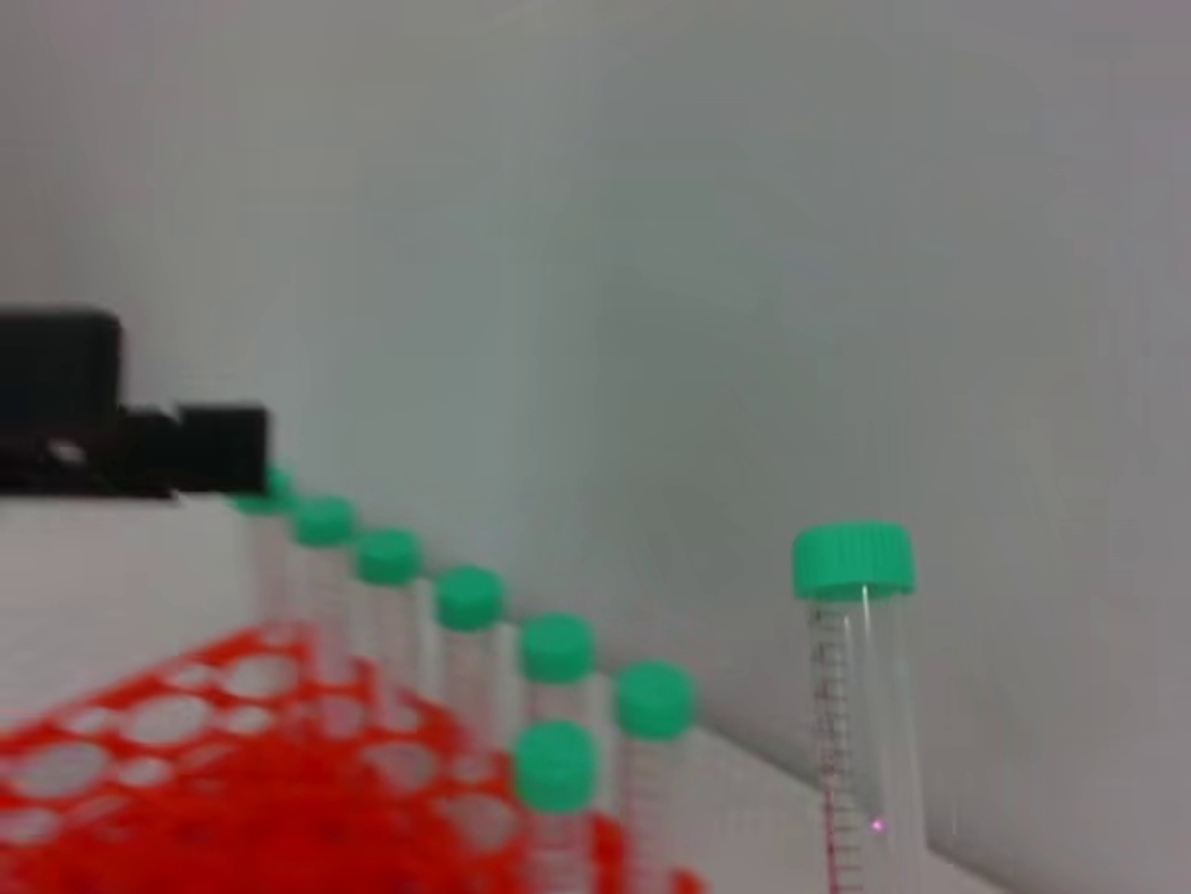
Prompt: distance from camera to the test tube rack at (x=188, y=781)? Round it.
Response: Roughly 42cm.

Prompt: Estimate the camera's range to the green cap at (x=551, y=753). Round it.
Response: About 28cm from the camera.

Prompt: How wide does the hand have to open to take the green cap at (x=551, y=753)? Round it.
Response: I'd say 2cm.

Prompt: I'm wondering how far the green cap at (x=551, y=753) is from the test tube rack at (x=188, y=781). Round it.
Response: approx 20cm

